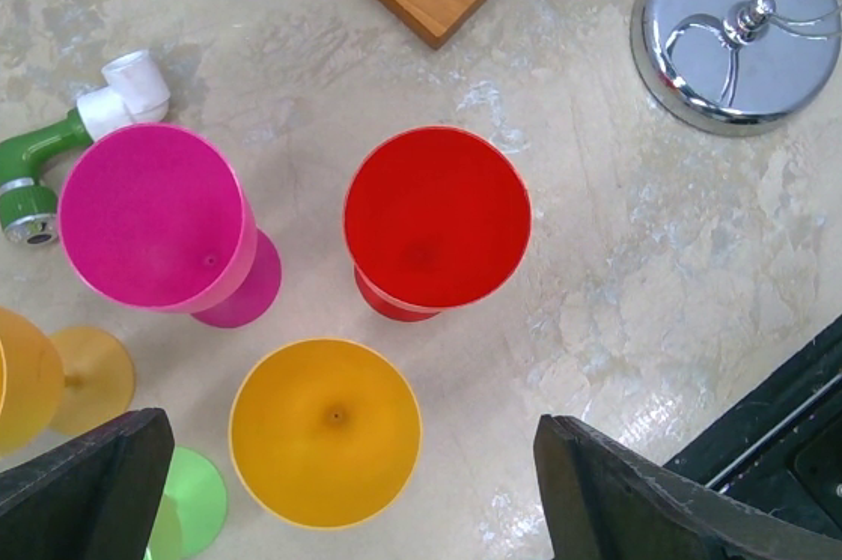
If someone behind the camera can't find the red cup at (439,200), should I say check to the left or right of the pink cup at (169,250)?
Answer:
Right
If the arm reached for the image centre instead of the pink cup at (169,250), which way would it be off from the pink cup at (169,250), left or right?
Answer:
Right
